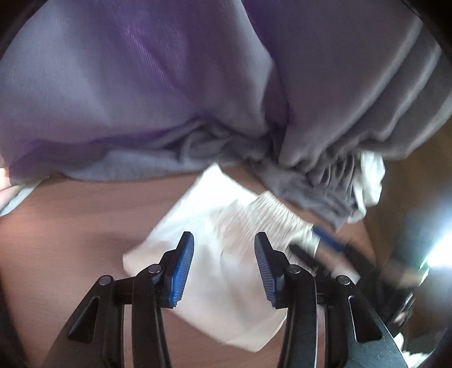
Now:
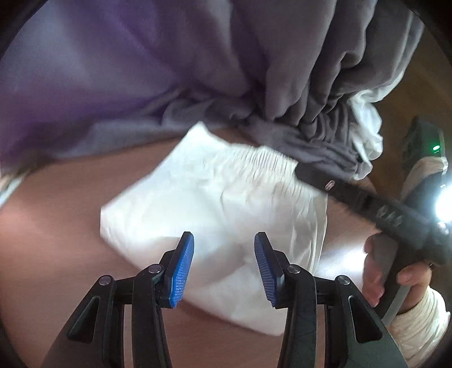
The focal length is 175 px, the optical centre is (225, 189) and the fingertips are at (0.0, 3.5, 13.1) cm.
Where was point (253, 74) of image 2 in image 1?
[274, 117]
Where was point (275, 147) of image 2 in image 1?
[281, 189]
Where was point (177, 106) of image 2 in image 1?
[195, 139]
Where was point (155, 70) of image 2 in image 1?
[178, 104]
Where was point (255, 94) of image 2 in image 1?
[271, 135]
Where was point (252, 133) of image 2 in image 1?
[262, 174]
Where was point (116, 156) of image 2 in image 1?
[133, 186]
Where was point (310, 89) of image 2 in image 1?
[326, 150]
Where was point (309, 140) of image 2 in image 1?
[313, 187]
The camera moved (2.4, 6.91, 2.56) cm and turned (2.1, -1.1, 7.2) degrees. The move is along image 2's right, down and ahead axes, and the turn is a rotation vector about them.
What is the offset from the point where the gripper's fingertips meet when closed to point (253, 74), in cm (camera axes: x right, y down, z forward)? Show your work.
In image 1: (274, 117)
Lens distortion: too large to triangulate
Depth ≈ 19.3 cm
Right of the camera ≈ 3.7 cm
Down from the camera ≈ -15.2 cm
Offset = (right, down, depth) - fingertips = (3.7, -15.2, 19.3) - (0.0, 3.5, 13.1) = (3.7, -18.7, 6.2) cm
Between the fingers? no
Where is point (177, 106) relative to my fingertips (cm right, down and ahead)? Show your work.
In image 1: (195, 139)
Lens distortion: too large to triangulate
Depth ≈ 24.7 cm
Right of the camera ≈ -7.6 cm
Down from the camera ≈ -13.2 cm
Offset = (right, down, depth) - fingertips = (-7.6, -13.2, 24.7) - (0.0, 3.5, 13.1) = (-7.6, -16.7, 11.6) cm
Between the fingers? no
